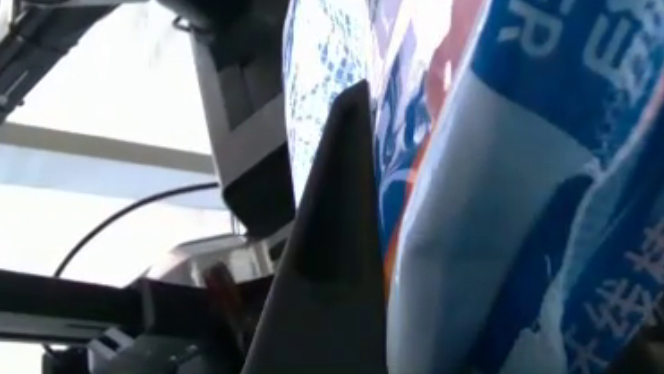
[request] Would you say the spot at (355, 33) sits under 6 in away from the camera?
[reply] Yes.
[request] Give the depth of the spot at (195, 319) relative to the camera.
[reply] 413 mm.
